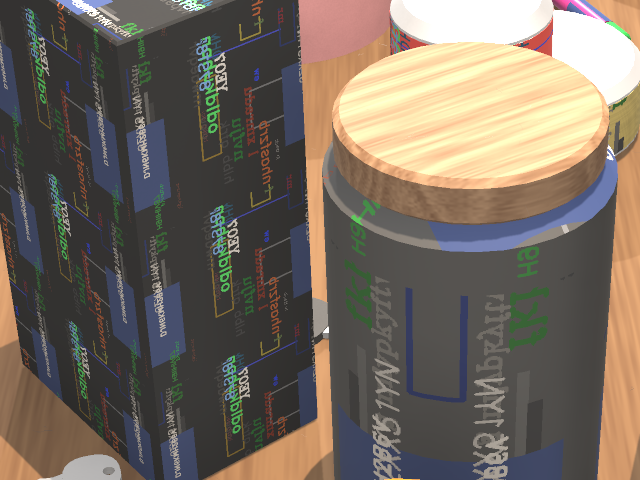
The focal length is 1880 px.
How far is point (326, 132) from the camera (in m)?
0.797
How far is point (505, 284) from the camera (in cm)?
51.1
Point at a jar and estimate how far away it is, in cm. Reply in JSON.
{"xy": [468, 266], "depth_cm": 50.7}
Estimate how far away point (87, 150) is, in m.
0.559
